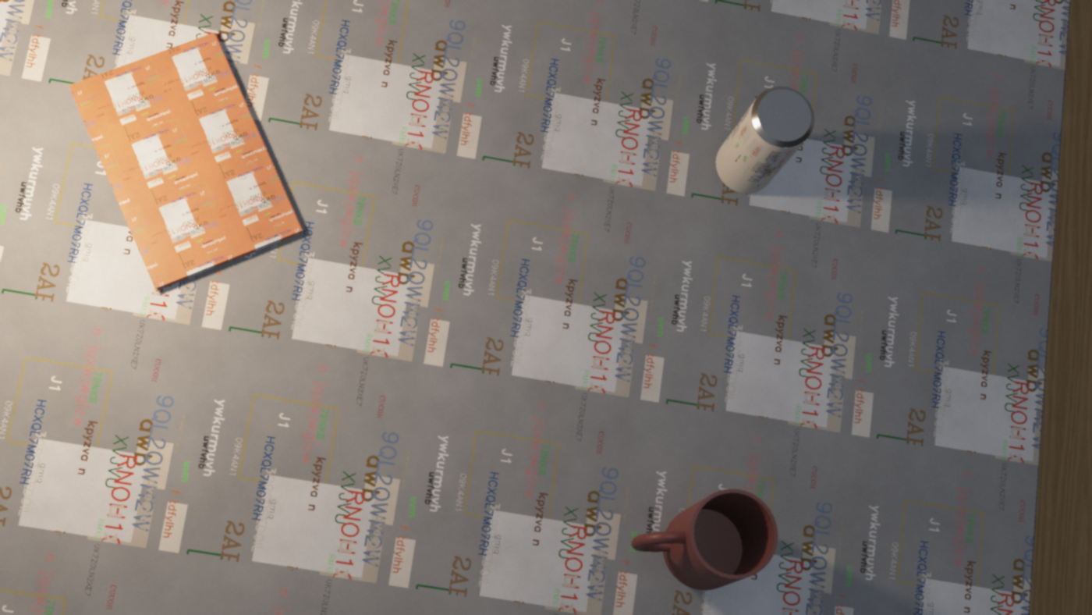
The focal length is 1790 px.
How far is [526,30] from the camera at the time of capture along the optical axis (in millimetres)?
1586

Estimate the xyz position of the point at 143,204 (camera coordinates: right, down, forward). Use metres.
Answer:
(-0.335, -0.086, 1.490)

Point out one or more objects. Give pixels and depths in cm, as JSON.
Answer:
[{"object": "can", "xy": [764, 140], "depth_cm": 145.2}]

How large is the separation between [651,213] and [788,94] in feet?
0.567

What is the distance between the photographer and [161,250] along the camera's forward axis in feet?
4.865

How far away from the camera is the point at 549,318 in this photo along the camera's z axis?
1.526 metres

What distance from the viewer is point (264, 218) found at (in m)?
1.502

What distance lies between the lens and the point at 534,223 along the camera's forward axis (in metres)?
1.544

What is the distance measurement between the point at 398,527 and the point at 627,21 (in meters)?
0.497

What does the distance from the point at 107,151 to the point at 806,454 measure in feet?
2.117

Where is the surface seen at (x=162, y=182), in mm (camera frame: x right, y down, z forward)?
(-321, -105, 1497)

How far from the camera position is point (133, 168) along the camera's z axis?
1496 mm

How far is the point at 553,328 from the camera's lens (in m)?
1.524

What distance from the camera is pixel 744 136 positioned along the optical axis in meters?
1.482

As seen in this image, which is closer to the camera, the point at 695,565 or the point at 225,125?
the point at 695,565

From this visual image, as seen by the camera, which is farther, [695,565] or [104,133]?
[104,133]

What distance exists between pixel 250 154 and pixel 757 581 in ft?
1.833

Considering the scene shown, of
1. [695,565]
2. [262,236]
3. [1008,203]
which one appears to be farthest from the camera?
[1008,203]
